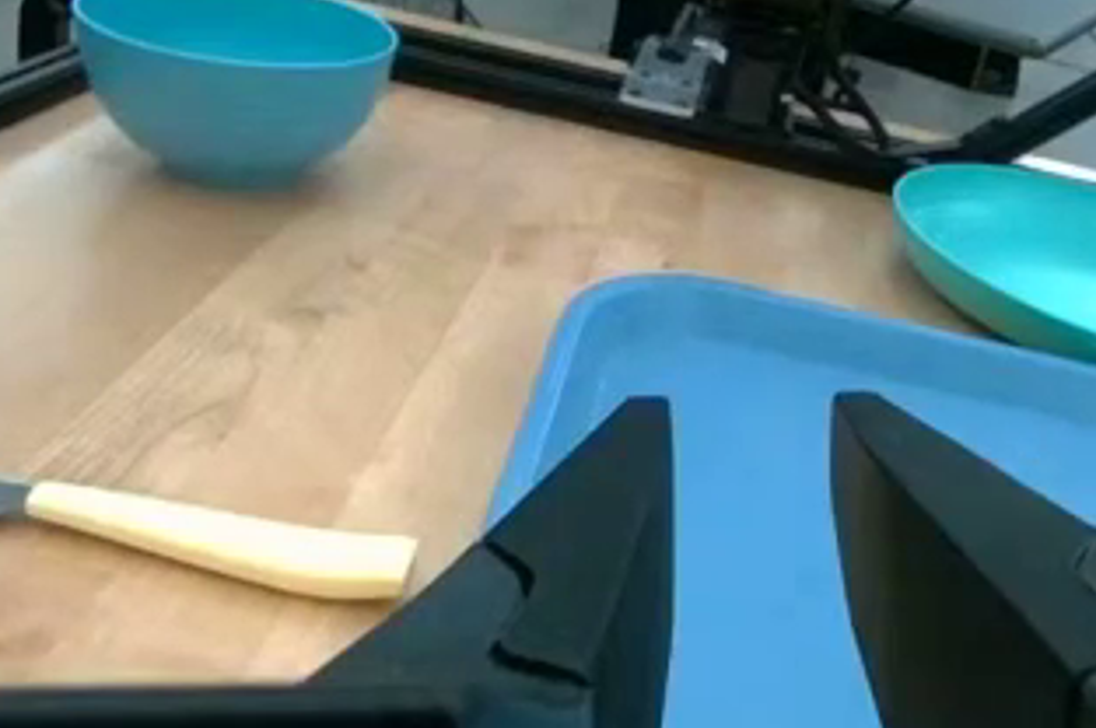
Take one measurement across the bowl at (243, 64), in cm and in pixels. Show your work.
Physical size ≈ 12.7 cm
Edges: (90, 71), (376, 95)
Size in pixels = √((376 − 90)² + (95 − 71)²) = 287 px
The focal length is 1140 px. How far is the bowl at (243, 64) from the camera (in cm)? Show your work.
Depth = focal length × physical size ÷ size in pixels = 1140 × 12.7 ÷ 287 = 50.4 cm
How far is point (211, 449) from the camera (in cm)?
36.2
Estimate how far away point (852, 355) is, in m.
0.508
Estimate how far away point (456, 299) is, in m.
0.492
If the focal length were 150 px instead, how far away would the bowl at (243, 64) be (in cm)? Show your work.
Depth = focal length × physical size ÷ size in pixels = 150 × 12.7 ÷ 287 = 6.6 cm
